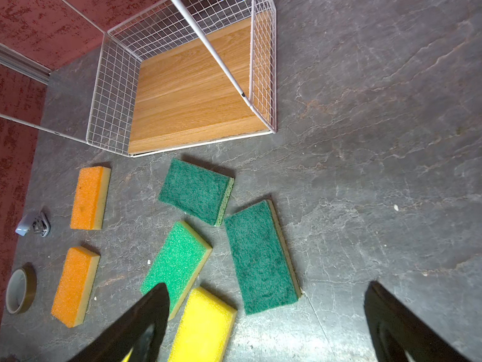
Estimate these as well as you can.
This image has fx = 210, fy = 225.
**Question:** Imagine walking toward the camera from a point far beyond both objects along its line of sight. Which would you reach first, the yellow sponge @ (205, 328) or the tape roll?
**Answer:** the tape roll

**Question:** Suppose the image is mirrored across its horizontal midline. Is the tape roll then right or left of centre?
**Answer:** left

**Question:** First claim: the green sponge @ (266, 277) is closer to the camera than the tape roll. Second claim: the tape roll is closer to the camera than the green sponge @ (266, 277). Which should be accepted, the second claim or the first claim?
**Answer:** the first claim

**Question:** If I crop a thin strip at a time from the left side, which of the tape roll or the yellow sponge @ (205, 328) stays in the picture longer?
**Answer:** the yellow sponge

